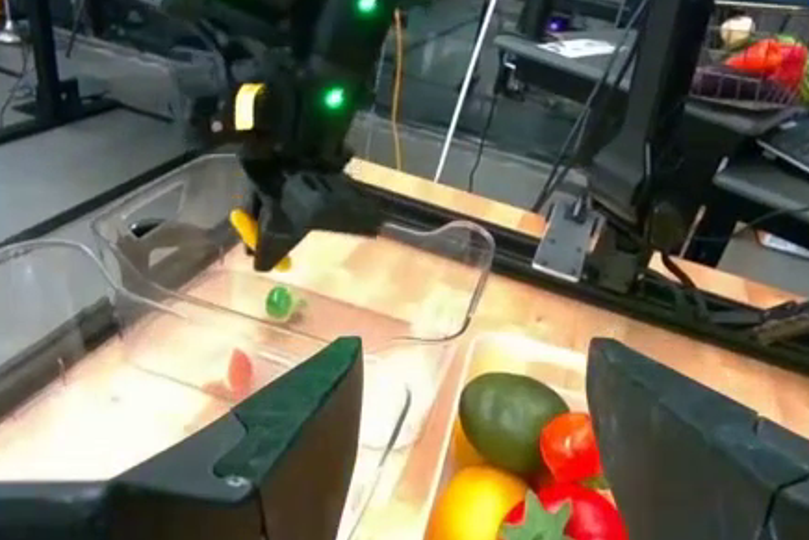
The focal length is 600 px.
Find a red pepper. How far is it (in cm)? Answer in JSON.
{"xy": [572, 457], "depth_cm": 28.4}
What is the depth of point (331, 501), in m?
0.084
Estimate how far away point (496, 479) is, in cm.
32.4
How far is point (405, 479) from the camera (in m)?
0.385
